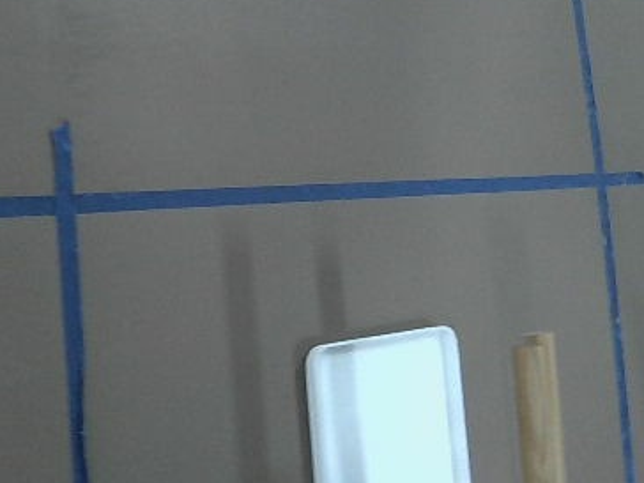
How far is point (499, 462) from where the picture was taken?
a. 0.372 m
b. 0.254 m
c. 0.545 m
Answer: c
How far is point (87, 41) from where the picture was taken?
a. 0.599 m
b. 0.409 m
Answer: b
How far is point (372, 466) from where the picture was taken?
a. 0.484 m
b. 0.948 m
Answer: a
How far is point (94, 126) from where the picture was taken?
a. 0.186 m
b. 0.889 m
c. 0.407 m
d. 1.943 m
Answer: c
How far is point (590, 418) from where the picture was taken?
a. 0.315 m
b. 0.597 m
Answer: b
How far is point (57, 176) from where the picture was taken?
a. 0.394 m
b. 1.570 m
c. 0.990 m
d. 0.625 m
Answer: a
